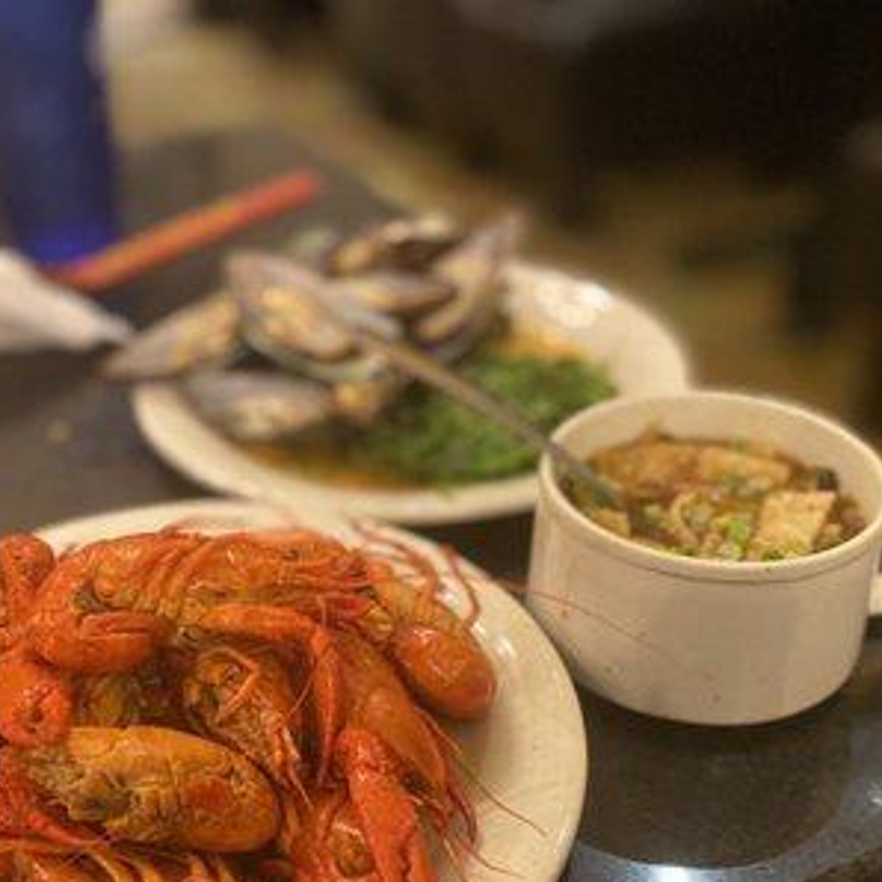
[request] What distance separates the green vegetable garnish @ x=475, y=436 from the pile of crawfish @ x=158, y=768 in inches? Answer in JSON.
[reply] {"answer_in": 9.5}
[request] Whats the length of the plate of mussels @ x=359, y=404
Report lengths in inches. Answer in JSON.
[reply] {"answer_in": 8.9}
[request] Of the two, the pile of crawfish and the plate of mussels @ x=359, y=404, which one is farther back? Answer in JSON.
[reply] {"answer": "plate of mussels"}
